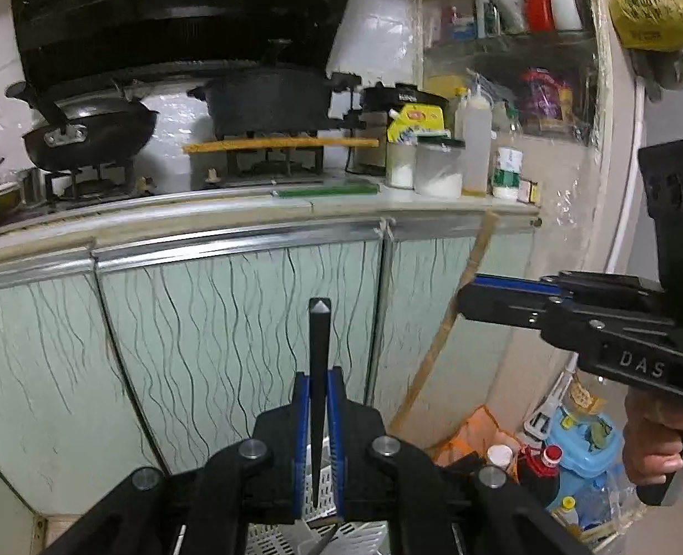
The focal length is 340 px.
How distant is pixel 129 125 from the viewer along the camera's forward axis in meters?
0.528

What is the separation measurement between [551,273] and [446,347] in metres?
0.320

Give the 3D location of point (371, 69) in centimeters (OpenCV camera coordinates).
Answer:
(11.3, -70.4, 99.3)

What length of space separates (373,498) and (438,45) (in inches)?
49.50

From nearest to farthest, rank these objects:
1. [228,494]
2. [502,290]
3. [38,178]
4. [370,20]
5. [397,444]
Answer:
[228,494]
[397,444]
[502,290]
[38,178]
[370,20]

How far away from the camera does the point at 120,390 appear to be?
461 mm

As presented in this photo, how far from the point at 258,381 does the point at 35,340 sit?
1.312 feet

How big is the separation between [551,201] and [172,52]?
103.4 cm

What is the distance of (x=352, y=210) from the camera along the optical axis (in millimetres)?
524

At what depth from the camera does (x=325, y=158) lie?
1039 mm

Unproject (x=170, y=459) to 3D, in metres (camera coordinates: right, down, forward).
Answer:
(-0.342, 0.368, 0.555)

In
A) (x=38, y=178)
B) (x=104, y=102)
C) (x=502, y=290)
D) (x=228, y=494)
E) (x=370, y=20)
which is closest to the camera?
(x=228, y=494)

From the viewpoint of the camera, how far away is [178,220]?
424mm

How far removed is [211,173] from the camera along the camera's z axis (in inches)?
22.23

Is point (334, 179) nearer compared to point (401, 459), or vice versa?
point (401, 459)

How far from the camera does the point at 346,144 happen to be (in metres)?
0.665

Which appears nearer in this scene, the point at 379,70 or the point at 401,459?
the point at 401,459

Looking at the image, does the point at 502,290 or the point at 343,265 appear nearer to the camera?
the point at 502,290

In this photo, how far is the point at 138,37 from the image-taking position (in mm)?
610

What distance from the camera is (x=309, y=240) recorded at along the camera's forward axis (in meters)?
0.512

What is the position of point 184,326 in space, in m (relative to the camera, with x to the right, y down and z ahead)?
(-0.239, 0.073, 0.477)

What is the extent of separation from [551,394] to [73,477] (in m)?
1.161

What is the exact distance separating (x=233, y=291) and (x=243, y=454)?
1.460 ft
